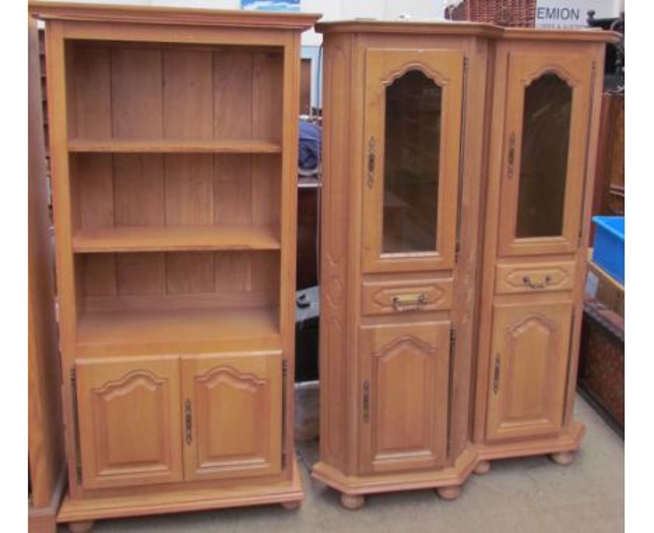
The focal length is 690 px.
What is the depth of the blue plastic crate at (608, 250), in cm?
287.7
